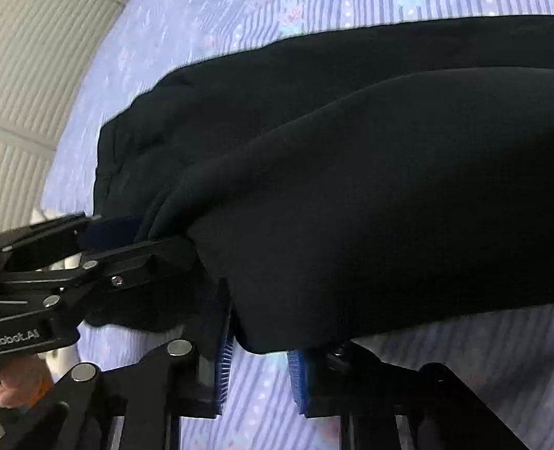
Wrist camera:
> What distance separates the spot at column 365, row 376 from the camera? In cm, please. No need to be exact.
7
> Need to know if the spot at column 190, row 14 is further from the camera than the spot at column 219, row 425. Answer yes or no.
yes
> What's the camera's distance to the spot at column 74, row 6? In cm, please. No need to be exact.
97
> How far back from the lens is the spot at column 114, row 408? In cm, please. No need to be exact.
6
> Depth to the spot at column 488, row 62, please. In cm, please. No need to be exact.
11
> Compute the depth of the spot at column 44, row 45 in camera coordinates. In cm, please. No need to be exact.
93
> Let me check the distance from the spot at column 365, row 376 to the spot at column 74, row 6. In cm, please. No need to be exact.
163
